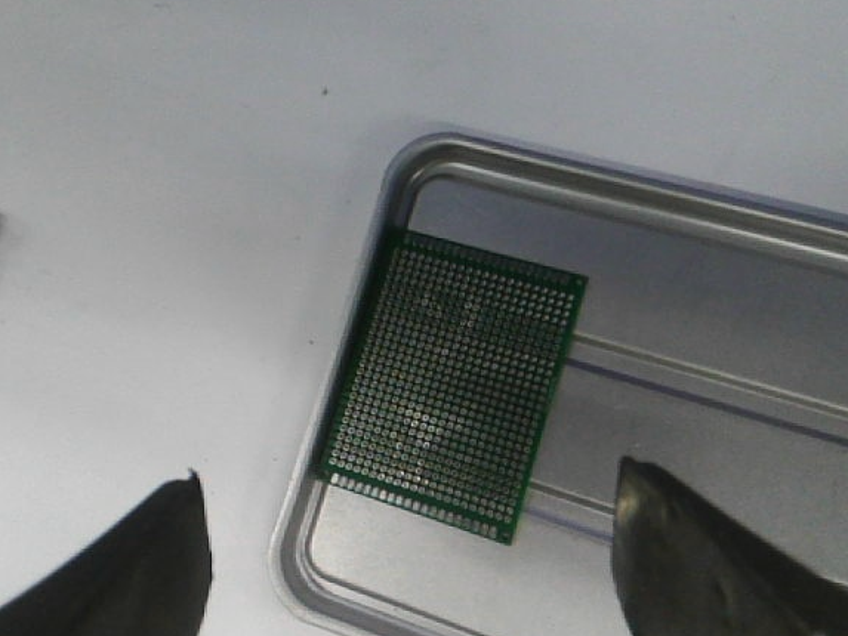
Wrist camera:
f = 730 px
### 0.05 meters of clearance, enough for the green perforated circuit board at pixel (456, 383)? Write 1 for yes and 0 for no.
0

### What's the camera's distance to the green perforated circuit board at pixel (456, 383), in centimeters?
21.7

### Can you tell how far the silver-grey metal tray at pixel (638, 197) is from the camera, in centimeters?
21.4

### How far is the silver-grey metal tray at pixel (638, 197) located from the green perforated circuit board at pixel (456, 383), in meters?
0.076

